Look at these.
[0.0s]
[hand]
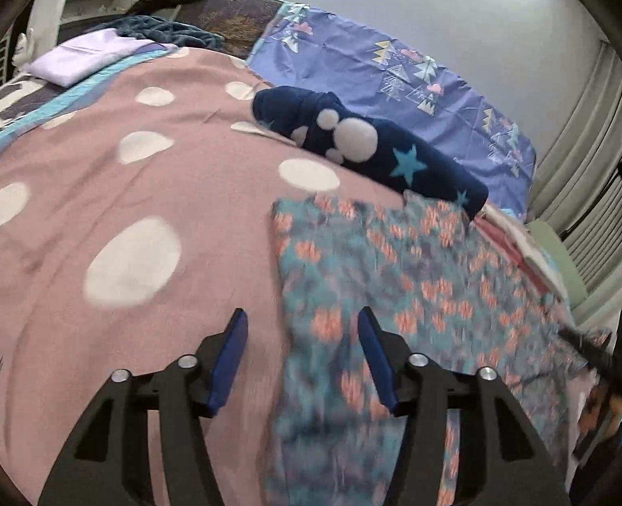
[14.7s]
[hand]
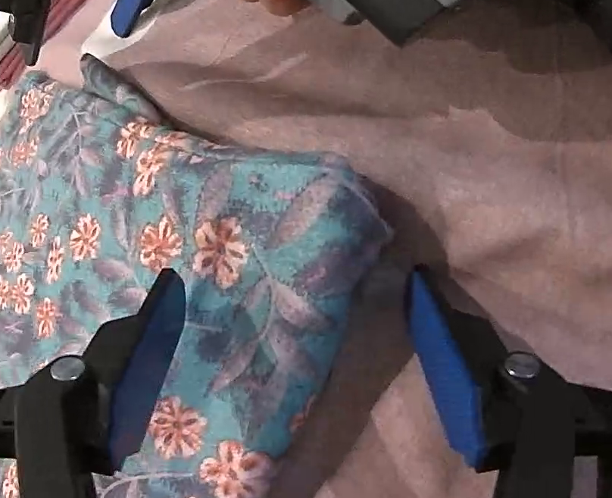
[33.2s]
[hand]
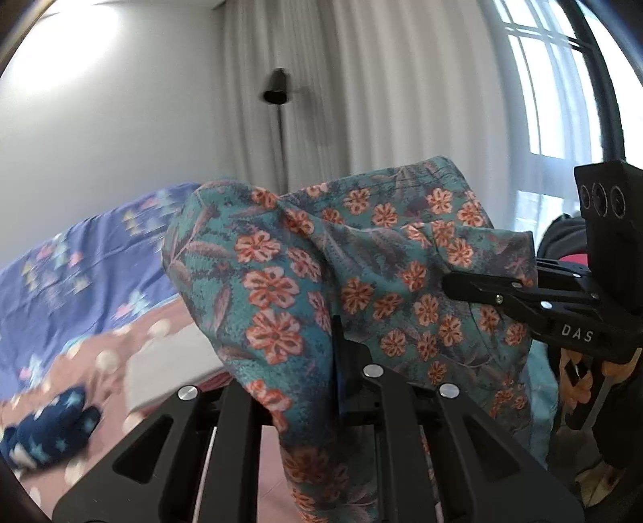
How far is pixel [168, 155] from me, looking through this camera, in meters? Approximately 1.127m.
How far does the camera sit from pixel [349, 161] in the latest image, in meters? Maybe 1.025m.
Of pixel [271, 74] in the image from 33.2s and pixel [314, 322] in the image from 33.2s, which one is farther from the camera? That would be pixel [271, 74] in the image from 33.2s.
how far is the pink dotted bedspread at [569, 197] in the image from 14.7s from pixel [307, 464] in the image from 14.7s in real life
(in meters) Just about 0.098m.
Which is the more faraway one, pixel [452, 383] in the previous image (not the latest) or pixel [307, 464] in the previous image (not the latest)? Looks like pixel [307, 464] in the previous image (not the latest).
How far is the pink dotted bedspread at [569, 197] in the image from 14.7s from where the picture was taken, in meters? 0.104m.
